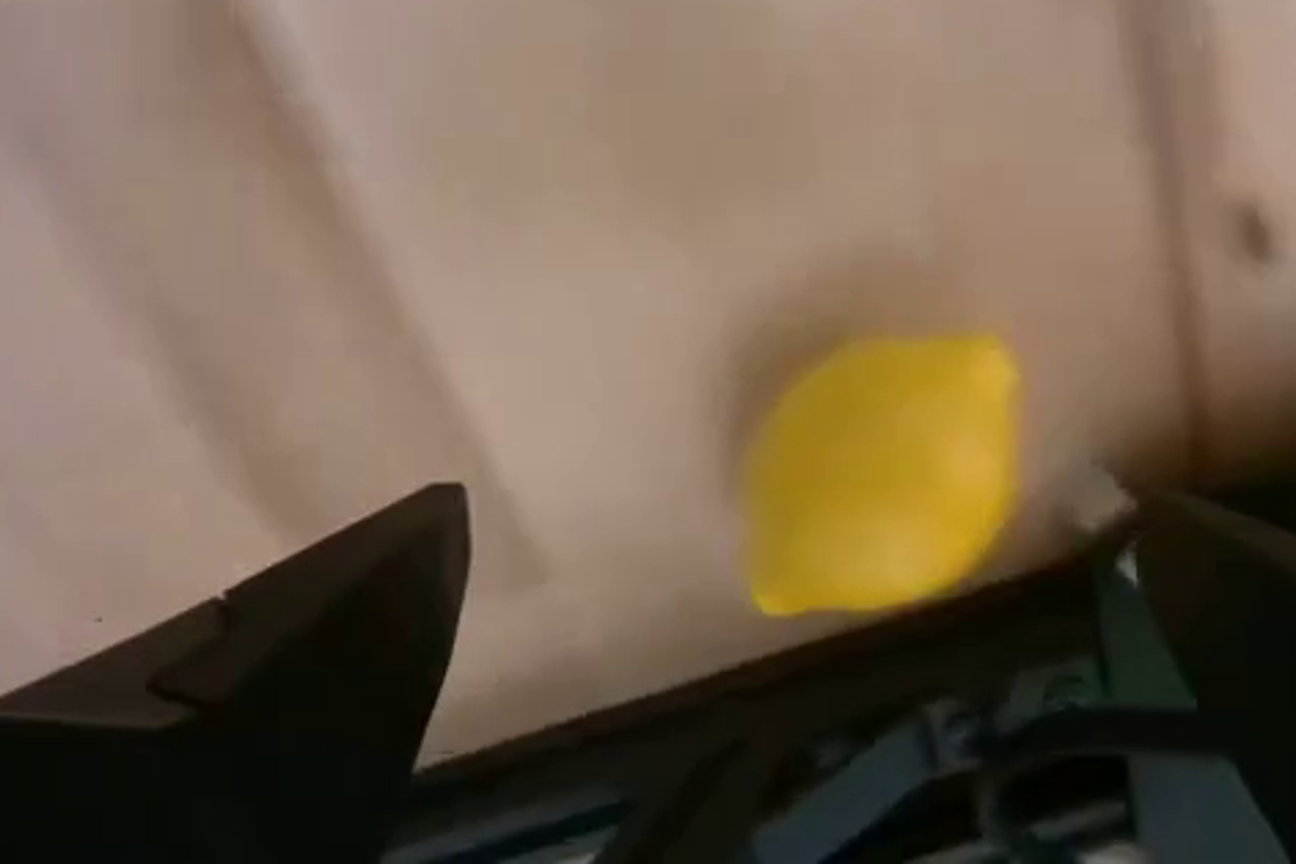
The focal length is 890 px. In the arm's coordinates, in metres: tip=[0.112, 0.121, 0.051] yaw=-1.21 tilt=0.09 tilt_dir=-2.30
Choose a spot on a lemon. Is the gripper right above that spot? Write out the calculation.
Lemon: at (879, 469)
Where the gripper would land: (752, 321)
Error right in the image ≈ 0.020 m
Error up in the image ≈ -0.019 m
Image right, in the arm's axes = (cos(yaw), sin(yaw)) = (cos(-1.21), sin(-1.21)) = (0.353, -0.936)
Image up, in the arm's axes = (-sin(yaw), cos(yaw)) = (0.936, 0.353)
Move = error right × image right + error up × image up = 0.020 × (0.353, -0.936) + (-0.019) × (0.936, 0.353) = (-0.011, -0.025) m
Goal = tip + move = (0.112, 0.121) + (-0.011, -0.025) = (0.101, 0.096) m
Length of the move = √((-0.011)² + (-0.025)²) = 0.027 m
Lined up (within 0.02 m)? 0.027 ≥ 0.02, so no
